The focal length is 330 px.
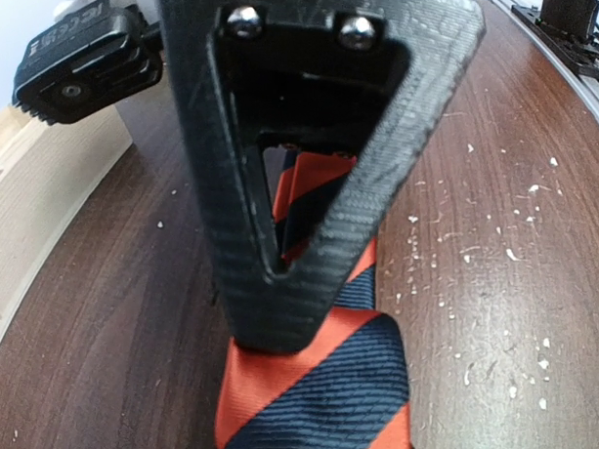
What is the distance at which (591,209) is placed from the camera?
12.4cm

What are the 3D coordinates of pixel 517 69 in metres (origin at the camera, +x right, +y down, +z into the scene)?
(0.182, -0.133, 0.215)

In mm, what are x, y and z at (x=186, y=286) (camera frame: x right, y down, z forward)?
(-48, 26, 131)

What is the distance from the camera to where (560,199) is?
131mm

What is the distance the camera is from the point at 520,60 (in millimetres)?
227

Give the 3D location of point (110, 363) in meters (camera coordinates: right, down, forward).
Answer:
(-0.078, 0.056, 0.112)

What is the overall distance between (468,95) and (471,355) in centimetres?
17.5

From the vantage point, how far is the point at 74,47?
0.074m

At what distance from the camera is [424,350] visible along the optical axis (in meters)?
0.102

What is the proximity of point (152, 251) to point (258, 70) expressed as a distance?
108 millimetres

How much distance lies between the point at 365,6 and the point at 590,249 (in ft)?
0.483

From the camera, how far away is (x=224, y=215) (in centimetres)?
6.1

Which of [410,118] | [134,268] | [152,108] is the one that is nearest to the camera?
[410,118]

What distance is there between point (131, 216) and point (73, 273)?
4.5 cm

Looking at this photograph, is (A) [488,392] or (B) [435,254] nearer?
(A) [488,392]

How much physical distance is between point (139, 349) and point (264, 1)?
0.411 ft

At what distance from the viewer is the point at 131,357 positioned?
113 millimetres

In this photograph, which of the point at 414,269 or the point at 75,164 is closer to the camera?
the point at 414,269

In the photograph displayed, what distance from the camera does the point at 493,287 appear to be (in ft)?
0.364

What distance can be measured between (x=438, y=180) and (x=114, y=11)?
150 mm

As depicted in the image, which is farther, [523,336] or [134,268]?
[134,268]

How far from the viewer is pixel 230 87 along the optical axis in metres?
0.064

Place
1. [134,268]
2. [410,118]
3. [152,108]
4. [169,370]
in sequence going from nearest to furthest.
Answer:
[410,118] → [169,370] → [134,268] → [152,108]
